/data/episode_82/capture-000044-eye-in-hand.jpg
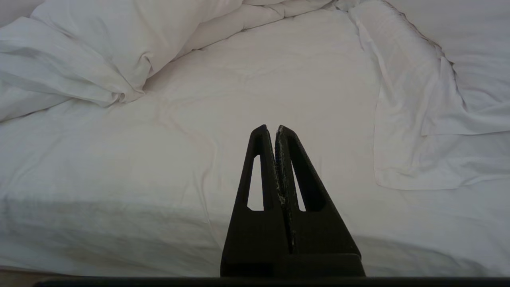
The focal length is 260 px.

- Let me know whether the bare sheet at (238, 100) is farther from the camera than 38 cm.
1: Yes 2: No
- 1
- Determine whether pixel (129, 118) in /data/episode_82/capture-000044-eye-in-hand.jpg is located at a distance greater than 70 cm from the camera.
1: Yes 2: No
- 2
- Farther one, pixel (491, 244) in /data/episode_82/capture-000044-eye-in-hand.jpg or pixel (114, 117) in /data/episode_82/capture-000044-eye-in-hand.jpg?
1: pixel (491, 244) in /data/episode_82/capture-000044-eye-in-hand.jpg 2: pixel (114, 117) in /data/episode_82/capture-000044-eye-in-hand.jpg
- 2
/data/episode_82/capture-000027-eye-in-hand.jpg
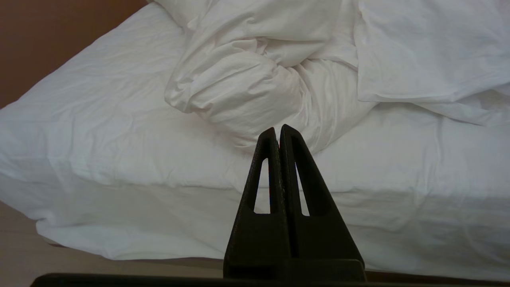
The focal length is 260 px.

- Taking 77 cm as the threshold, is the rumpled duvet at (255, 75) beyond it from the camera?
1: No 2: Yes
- 1
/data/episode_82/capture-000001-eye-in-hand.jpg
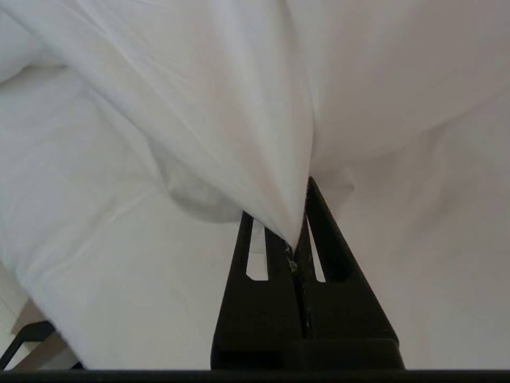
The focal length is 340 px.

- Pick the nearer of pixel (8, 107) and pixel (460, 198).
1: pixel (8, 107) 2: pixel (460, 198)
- 2
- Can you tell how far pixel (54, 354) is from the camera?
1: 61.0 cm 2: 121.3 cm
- 1
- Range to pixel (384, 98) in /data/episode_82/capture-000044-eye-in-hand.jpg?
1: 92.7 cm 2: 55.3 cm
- 2
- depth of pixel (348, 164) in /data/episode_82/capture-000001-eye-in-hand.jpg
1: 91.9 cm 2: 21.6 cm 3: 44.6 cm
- 2
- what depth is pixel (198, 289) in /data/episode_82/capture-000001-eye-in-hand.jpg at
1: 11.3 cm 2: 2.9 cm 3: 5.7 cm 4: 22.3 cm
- 4
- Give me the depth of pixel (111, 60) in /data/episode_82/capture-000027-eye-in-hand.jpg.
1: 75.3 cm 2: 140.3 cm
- 1
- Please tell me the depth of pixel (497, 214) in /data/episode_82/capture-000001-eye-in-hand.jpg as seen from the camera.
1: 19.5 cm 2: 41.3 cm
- 1
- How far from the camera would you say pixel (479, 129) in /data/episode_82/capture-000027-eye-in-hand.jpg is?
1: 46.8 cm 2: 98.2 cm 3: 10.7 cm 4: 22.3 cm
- 1
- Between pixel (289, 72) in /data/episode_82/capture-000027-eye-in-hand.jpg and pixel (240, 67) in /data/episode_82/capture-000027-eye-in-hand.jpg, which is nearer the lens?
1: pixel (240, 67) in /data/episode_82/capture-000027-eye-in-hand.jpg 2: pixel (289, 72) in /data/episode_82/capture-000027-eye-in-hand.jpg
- 1
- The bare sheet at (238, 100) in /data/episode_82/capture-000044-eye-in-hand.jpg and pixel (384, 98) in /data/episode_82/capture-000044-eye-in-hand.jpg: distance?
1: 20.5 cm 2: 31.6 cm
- 2
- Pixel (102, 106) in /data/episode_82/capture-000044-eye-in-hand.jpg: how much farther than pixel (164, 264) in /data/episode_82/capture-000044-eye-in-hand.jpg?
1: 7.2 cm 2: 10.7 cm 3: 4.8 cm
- 1
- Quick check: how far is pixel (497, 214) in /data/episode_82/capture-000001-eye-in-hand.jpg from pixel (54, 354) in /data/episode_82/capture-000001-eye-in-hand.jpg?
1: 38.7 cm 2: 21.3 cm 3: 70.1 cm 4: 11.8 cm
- 3
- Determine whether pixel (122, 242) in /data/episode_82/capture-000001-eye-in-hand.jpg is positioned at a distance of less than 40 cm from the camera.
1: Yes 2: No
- 1
